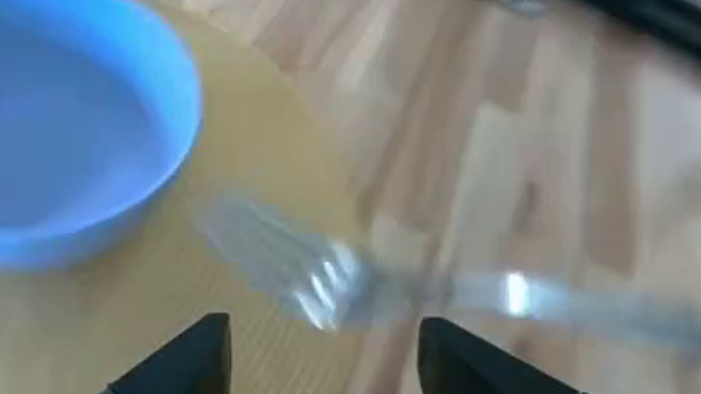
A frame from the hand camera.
### Depth reading at the tines at [275, 248]? Give it in cm. Leave out the unit.
32

### Which would the camera see as farther away: the spot at pixel [271, 87] or the silver fork at [322, 284]?
spot at pixel [271, 87]

### The spot at pixel [662, 165] is less than 30 cm from camera, true?
No

### i need the depth for the spot at pixel [624, 31]
Give it in cm. Leave out the unit.
61

### So is the spot at pixel [65, 326] further from the camera than 10 cm, would you say?
Yes

### how far away is the spot at pixel [84, 64] from the camera in this shot
Give it in cm. Leave out the unit.
30

